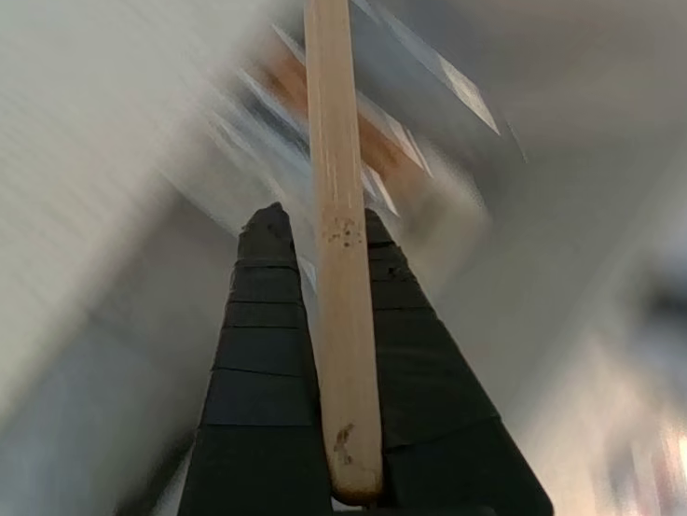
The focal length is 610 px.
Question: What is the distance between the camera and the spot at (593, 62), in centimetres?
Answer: 61.4 cm

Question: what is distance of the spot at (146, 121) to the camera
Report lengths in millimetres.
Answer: 274 mm

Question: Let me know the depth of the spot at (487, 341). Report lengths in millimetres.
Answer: 521 mm

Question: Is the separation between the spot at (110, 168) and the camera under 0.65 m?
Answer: yes

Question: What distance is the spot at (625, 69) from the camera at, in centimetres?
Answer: 59.7 cm

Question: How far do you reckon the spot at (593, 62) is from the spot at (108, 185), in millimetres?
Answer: 511 mm

